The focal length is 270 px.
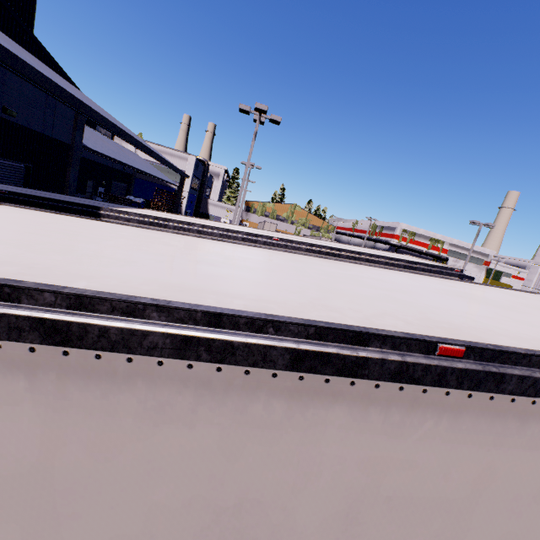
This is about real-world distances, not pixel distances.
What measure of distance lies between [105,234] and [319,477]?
252cm

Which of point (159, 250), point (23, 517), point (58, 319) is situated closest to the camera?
point (58, 319)

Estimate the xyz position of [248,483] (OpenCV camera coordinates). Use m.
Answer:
(-0.10, 1.01, 1.28)

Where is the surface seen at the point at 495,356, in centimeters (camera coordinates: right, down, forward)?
(110, 42, 131)

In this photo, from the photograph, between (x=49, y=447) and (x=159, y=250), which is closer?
(x=49, y=447)

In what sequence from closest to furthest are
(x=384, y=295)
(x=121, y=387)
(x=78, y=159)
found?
(x=121, y=387) → (x=384, y=295) → (x=78, y=159)

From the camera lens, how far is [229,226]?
7219 mm

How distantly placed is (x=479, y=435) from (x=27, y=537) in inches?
86.0

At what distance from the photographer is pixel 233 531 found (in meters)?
1.33

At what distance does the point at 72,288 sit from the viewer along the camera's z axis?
104 centimetres

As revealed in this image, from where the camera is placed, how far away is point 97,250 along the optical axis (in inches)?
73.0

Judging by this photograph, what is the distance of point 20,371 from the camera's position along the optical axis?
3.48 feet

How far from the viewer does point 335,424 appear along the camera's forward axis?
1259mm

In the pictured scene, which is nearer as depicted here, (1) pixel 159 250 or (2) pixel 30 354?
(2) pixel 30 354

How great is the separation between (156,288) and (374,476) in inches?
55.7

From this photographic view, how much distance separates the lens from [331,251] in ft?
20.5

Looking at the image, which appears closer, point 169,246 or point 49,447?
point 49,447

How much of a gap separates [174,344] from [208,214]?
48.7 m

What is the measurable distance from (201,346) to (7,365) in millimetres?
747

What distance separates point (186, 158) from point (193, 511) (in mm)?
41903

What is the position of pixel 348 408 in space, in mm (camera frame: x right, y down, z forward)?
(365, 642, 1248)

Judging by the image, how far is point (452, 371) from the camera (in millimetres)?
1246

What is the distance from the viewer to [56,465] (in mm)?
1160
